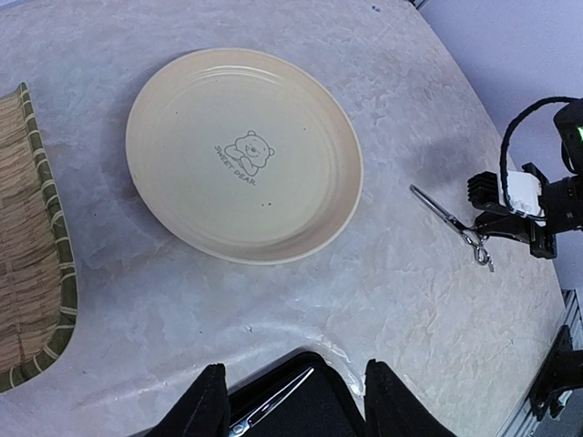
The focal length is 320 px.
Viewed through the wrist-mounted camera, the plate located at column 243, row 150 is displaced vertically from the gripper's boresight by 0.02m up.
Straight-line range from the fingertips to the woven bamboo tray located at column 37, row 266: 0.18m.
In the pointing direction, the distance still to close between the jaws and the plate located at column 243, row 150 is 0.20m.
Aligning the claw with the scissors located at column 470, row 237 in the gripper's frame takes 0.23m right and 0.09m down.
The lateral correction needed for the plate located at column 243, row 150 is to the left.
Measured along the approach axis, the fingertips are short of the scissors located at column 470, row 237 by 0.25m.
